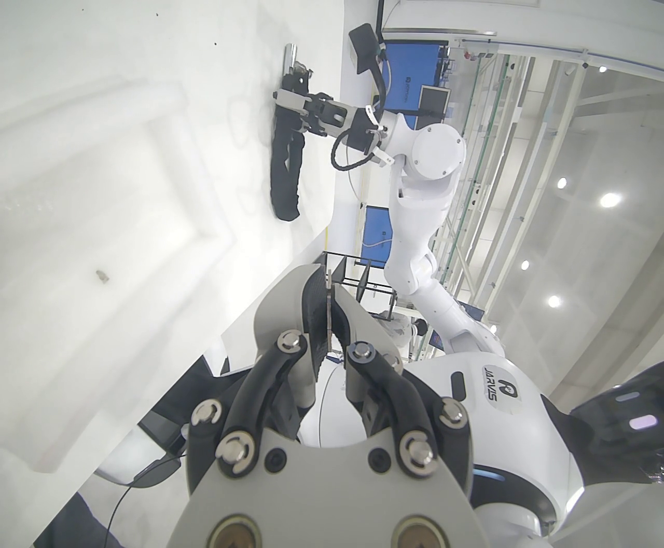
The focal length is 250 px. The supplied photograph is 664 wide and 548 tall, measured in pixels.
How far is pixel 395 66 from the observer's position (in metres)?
3.44

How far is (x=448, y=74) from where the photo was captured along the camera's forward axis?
11.832 feet

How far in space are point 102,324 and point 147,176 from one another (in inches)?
5.17

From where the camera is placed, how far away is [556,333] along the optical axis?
12.203ft

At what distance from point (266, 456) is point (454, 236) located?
5969 millimetres

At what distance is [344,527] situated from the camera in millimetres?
47

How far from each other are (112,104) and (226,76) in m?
0.16

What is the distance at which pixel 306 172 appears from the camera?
574 mm

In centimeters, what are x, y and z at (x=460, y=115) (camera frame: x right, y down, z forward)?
(227.5, -287.9, 408.2)

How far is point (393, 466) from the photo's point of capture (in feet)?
0.19

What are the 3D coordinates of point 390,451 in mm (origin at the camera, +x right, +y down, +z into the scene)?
(16, 42, 61)

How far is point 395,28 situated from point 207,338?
4677 millimetres

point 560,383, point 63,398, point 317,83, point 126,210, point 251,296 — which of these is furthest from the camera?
point 560,383

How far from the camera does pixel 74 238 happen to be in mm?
167

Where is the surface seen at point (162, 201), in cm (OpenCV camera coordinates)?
(-15.7, -7.8, 22.9)

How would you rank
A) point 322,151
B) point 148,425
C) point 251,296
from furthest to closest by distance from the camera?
1. point 148,425
2. point 322,151
3. point 251,296

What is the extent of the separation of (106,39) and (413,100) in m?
4.48

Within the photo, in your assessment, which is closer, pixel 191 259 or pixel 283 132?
pixel 191 259

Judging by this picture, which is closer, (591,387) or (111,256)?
(111,256)

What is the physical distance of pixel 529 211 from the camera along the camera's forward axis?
4.04m

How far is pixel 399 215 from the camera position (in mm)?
430

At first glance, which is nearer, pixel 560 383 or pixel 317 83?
pixel 317 83

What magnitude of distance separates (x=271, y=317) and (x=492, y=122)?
552.1cm
